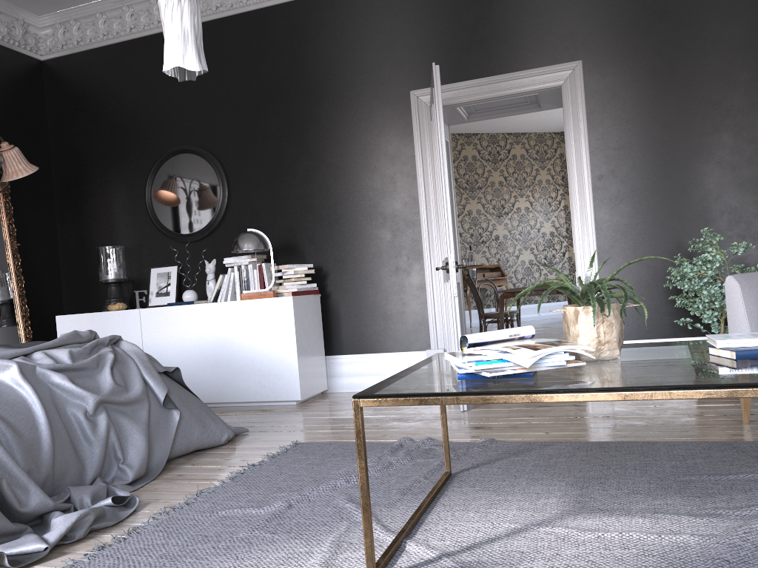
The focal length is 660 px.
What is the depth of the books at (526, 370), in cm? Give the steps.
Edges: (480, 374), (585, 361)
True size ≈ 33.4 cm
Apparent size = √((585 - 480)² + (374 - 361)²) = 106 px
Distance from the camera = focal length × true size / apparent size = 660 × 33.4 / 106 = 208.0 cm
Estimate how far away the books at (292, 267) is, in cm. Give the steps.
Edges: (275, 268), (313, 266)
True size ≈ 33.2 cm
Apparent size = √((313 - 275)² + (268 - 266)²) = 38 px
Distance from the camera = focal length × true size / apparent size = 660 × 33.2 / 38 = 576.6 cm
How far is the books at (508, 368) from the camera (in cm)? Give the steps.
Edges: (452, 366), (566, 364)
True size ≈ 36.2 cm
Apparent size = √((566 - 452)² + (366 - 364)²) = 114 px
Distance from the camera = focal length × true size / apparent size = 660 × 36.2 / 114 = 209.6 cm
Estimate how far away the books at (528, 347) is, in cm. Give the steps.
Edges: (463, 336), (594, 357)
True size ≈ 42.1 cm
Apparent size = √((594 - 463)² + (357 - 336)²) = 133 px
Distance from the camera = focal length × true size / apparent size = 660 × 42.1 / 133 = 208.9 cm
